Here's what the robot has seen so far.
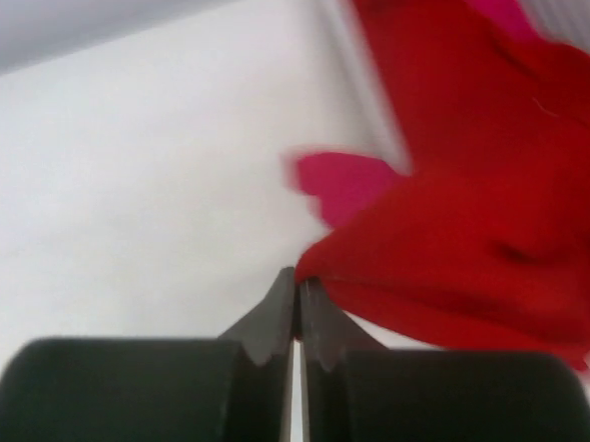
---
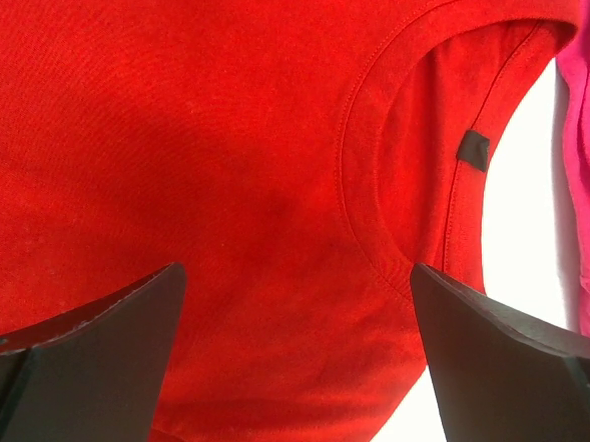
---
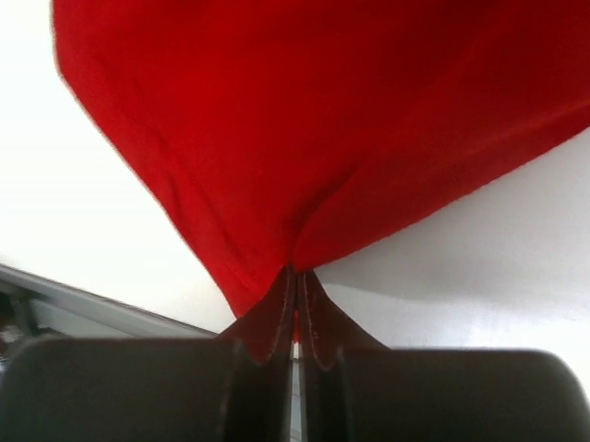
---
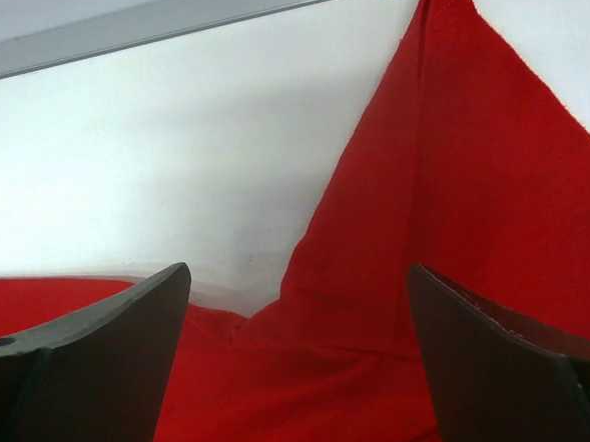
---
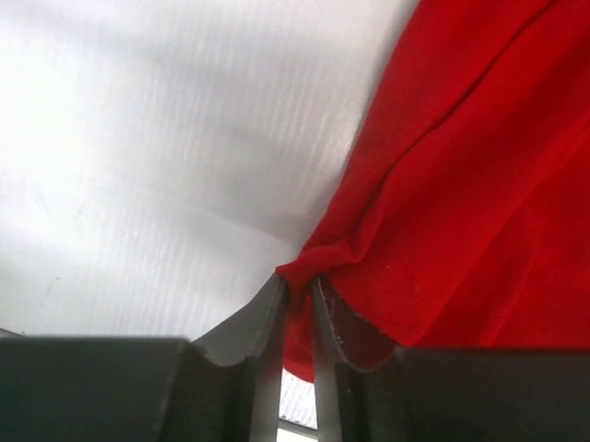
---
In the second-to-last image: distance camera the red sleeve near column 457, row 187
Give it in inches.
Roughly 6.7in from the viewpoint.
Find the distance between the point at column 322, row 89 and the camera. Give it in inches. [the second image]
Around 7.3in.
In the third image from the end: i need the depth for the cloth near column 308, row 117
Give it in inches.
5.1in from the camera.
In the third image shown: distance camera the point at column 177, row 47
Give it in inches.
It's about 5.6in away.
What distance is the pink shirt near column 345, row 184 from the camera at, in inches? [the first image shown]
Somewhere near 18.2in.
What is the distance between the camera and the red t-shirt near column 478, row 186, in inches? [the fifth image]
Close to 5.7in.
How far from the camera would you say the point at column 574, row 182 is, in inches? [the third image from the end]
4.0in.
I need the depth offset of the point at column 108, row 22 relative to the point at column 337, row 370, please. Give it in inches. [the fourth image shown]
Roughly 2.0in farther from the camera.
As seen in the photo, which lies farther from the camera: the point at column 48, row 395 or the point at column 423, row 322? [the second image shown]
My answer is the point at column 423, row 322.
